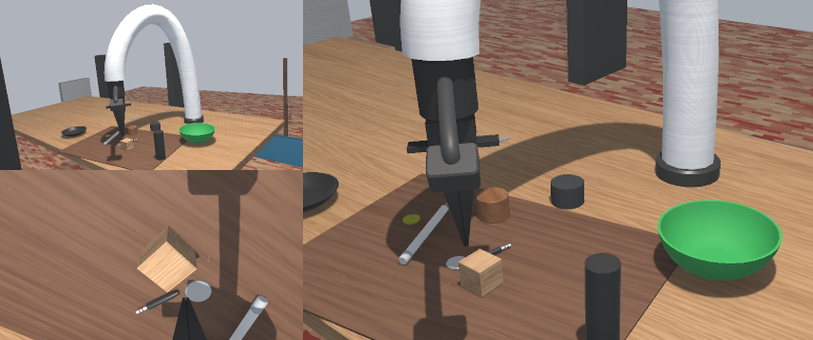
Farther one, the block at pixel [167, 260] or the surface at [3, 293]? Tell me briefly.
The surface at [3, 293] is further away.
Range to the plug at pixel [159, 301] in mm? Tell me briefly.
Approximately 215 millimetres.
Estimate the extra distance from the camera to the pencil at pixel [241, 329] compared with the surface at [154, 221]. [mm] Tell me briefly.
Close to 35 millimetres.
